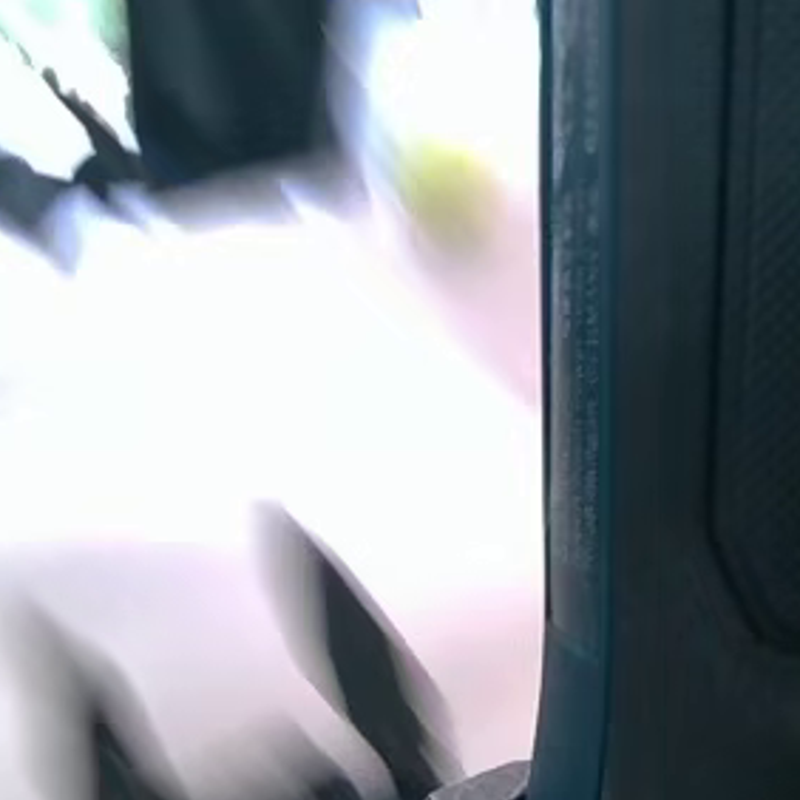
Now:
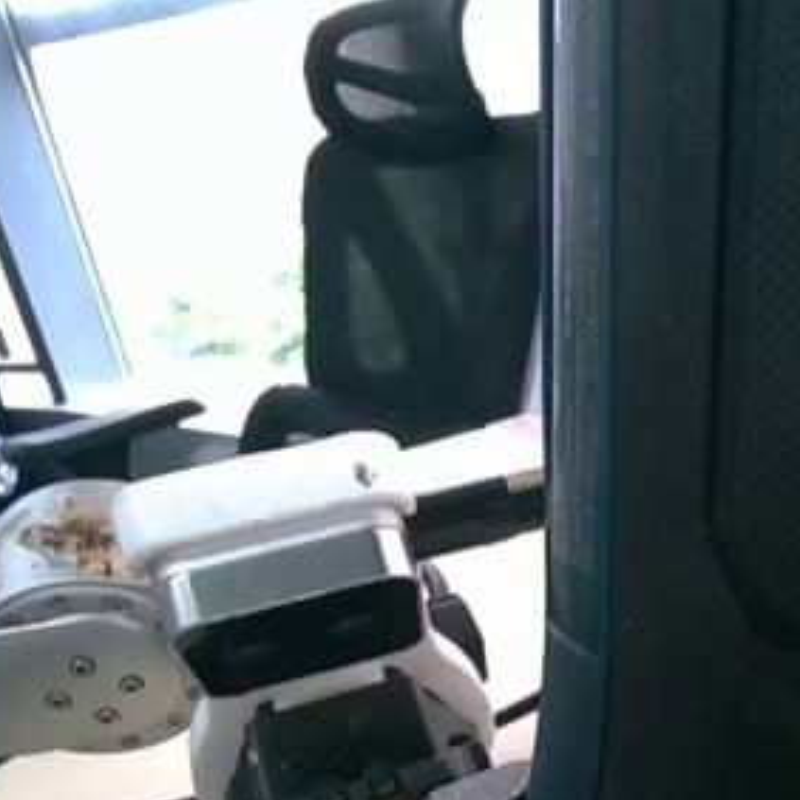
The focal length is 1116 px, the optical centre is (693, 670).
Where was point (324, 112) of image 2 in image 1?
out of view
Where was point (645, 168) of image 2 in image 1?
on the gripper
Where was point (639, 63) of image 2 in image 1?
on the gripper
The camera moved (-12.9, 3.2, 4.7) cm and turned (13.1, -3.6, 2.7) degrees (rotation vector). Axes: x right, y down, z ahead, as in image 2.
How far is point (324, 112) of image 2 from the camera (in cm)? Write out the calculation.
Match in image 1: out of view, so can't triangulate
Estimated depth ≈ 129.8 cm
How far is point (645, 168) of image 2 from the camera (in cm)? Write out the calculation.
Match in image 1: it moves with the camera, so can't triangulate
Estimated depth ≈ 6.1 cm
